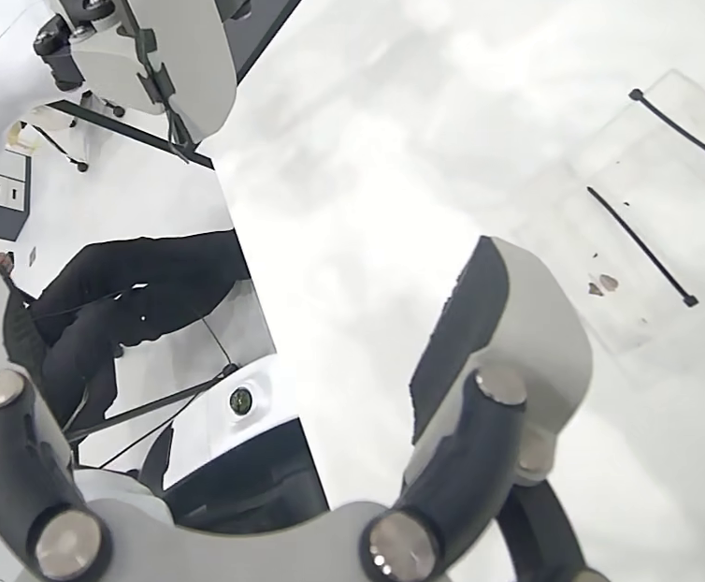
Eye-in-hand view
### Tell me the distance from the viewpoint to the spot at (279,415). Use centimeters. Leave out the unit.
74.2

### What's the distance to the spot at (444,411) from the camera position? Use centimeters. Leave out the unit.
8.2

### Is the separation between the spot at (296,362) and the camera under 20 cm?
No.

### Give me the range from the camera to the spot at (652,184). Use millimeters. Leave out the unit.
269

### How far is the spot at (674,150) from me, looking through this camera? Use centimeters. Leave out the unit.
26.3

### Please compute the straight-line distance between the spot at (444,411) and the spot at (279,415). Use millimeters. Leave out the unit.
697

